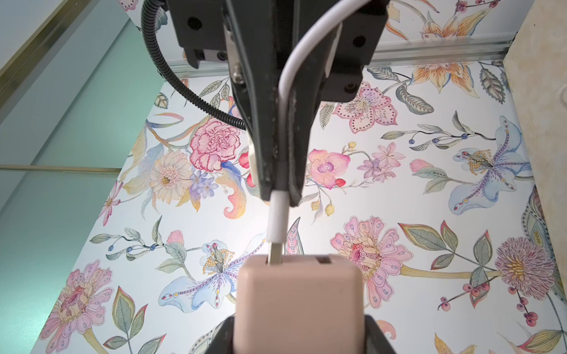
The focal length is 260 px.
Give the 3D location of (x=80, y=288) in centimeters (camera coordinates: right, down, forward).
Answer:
(-44.6, 23.1, 61.0)

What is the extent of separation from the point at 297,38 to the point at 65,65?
1746 mm

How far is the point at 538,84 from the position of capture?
427 millimetres

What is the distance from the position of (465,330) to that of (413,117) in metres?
0.409

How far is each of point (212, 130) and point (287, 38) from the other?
67.7 cm

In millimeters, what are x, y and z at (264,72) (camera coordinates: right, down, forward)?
(-6, -31, 84)

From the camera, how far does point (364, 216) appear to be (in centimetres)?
51.3

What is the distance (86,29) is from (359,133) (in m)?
1.711

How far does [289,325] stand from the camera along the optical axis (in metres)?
0.077

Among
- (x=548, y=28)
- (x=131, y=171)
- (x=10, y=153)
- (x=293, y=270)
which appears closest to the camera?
(x=293, y=270)

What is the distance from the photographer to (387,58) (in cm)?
67.8

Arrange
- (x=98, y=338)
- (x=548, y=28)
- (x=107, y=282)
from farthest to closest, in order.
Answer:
1. (x=107, y=282)
2. (x=98, y=338)
3. (x=548, y=28)

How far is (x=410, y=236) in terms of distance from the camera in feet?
1.544

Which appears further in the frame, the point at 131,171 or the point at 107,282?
the point at 131,171

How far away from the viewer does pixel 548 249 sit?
0.403 m

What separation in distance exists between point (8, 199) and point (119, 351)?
0.801 m

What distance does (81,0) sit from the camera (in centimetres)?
175.1

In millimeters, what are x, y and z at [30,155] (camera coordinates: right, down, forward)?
(-951, -74, 1065)

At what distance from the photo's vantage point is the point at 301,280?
3.10 inches

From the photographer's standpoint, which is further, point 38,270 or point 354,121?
point 38,270

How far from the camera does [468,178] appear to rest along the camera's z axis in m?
0.492

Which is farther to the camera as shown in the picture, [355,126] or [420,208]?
[355,126]

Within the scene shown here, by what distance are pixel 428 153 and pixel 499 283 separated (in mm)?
256
